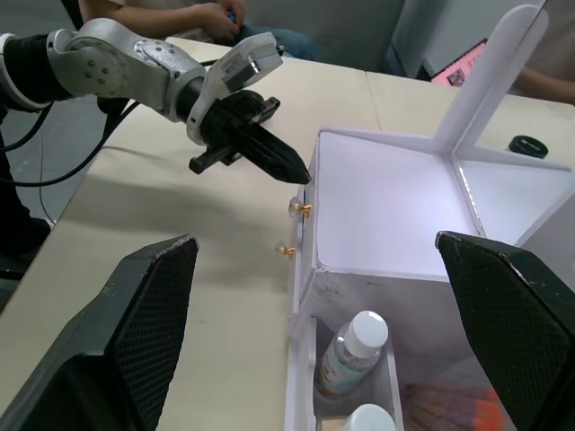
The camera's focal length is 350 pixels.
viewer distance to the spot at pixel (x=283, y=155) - 30.4 centimeters.
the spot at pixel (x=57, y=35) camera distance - 30.3 centimeters.
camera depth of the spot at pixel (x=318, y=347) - 26.7 centimeters.
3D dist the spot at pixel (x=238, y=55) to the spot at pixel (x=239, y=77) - 1.6 centimeters.
